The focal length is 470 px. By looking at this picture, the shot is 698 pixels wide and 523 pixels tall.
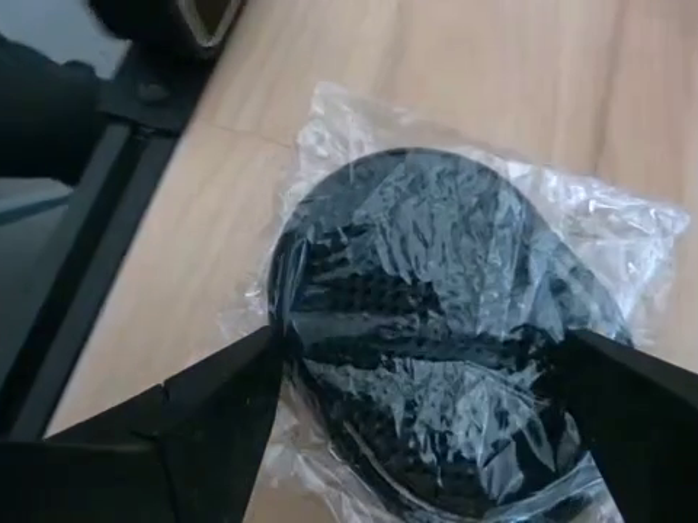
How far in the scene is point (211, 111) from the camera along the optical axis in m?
0.127

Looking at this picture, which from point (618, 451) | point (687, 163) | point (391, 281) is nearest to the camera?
point (618, 451)

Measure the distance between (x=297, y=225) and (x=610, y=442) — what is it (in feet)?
0.253

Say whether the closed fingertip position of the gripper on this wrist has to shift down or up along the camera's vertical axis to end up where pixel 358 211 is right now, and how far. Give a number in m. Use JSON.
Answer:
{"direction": "up", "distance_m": 0.031}

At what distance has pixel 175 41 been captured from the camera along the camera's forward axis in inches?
4.71

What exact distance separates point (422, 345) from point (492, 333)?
0.62 inches

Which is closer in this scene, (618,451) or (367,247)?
(618,451)

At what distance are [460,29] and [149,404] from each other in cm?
12.7

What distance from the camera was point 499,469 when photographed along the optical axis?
94mm

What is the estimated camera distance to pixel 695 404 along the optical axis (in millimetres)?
63

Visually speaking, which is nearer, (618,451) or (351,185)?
(618,451)

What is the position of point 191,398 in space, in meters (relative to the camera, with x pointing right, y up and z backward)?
(-0.023, -0.021, -0.071)

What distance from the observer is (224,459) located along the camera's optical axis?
0.077 metres

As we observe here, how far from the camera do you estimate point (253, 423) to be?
0.089 meters

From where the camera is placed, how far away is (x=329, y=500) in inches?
3.91

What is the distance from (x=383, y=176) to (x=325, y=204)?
0.050 feet

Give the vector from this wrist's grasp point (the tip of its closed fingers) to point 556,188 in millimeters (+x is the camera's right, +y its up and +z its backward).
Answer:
(38, 38, -11)

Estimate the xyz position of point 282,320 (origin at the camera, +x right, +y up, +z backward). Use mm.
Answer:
(-14, -13, -105)

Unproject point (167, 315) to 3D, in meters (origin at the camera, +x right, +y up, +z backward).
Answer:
(-0.042, -0.013, -0.112)

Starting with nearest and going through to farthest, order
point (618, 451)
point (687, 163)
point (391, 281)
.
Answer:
point (618, 451) → point (391, 281) → point (687, 163)

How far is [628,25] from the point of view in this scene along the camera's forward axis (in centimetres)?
13.9

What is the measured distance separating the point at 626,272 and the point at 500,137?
1.88 inches

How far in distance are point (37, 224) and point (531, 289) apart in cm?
12.3

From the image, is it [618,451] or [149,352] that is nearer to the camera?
[618,451]

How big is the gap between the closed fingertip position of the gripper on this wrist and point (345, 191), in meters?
0.040

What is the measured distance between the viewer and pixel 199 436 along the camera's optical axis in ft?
0.225

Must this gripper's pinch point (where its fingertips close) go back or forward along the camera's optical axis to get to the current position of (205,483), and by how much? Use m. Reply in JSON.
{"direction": "back", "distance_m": 0.038}
